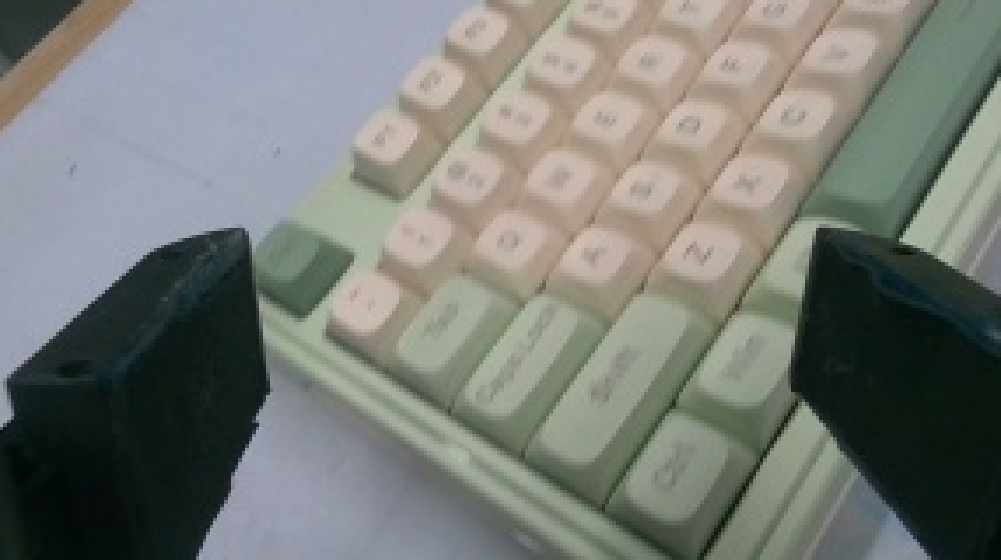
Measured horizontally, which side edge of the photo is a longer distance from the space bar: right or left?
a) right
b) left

b)

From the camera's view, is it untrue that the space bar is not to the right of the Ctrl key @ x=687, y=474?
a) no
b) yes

b)

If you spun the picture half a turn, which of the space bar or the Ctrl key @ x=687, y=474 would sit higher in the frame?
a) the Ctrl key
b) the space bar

a)

